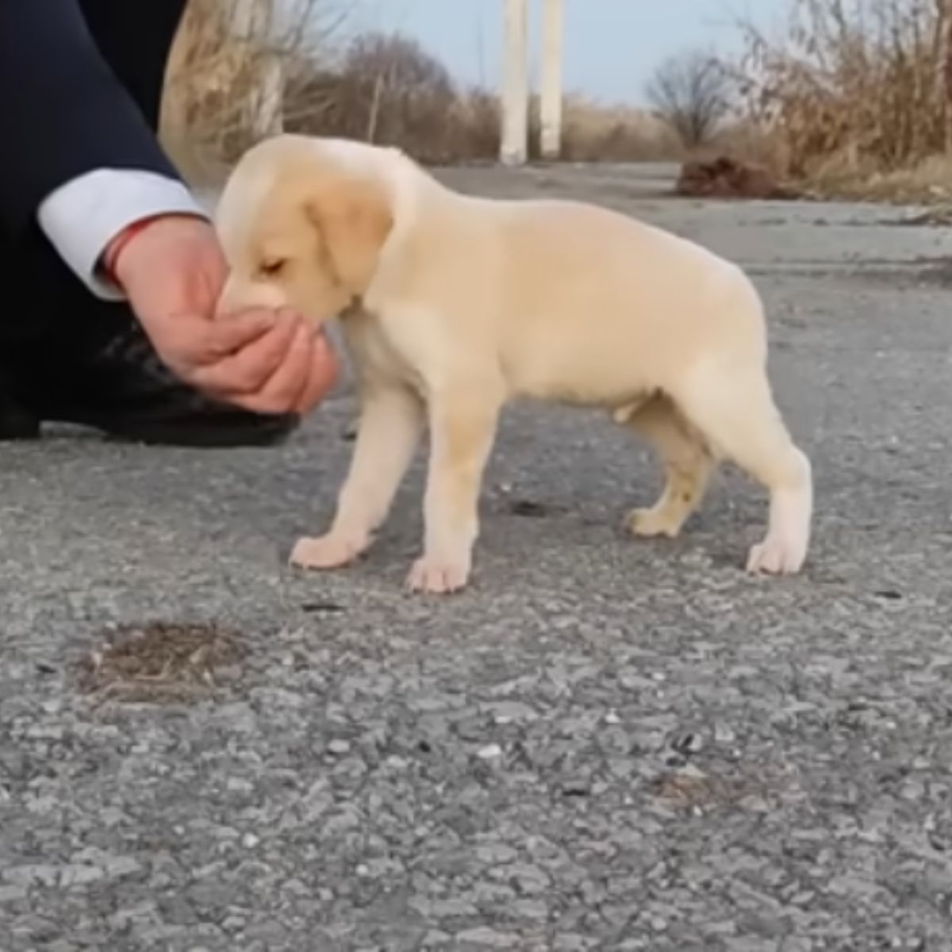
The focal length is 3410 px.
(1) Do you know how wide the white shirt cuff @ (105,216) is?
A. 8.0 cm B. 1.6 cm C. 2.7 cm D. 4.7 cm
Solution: A.
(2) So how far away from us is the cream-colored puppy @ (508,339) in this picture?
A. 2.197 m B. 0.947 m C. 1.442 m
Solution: A.
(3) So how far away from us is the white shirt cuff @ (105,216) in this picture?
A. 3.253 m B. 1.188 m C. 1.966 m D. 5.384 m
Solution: C.
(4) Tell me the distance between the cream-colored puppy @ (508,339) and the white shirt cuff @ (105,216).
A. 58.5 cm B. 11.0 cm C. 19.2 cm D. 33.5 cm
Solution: D.
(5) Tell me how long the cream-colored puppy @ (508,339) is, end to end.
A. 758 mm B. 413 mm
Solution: B.
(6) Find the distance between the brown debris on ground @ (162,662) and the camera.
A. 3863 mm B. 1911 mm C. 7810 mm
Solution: B.
